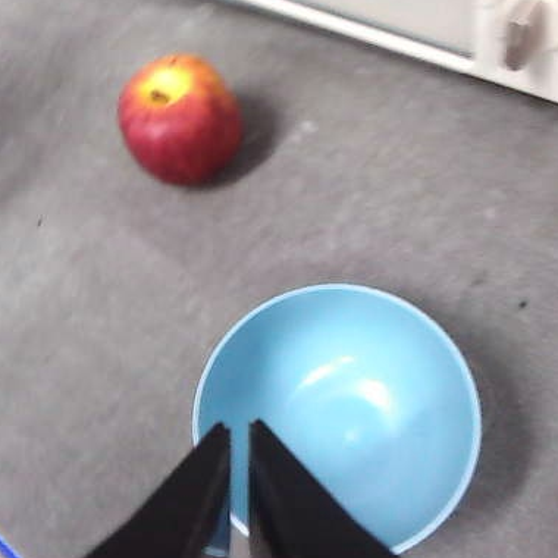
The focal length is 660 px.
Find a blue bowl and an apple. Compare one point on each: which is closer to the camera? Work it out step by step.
Blue bowl: at (357, 379), depth ≈ 32.9 cm
Apple: at (176, 109), depth ≈ 37.4 cm
Comparison: 32.9 < 37.4
Answer: blue bowl
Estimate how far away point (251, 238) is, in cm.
39.4
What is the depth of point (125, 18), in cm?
51.5
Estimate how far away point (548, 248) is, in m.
0.342
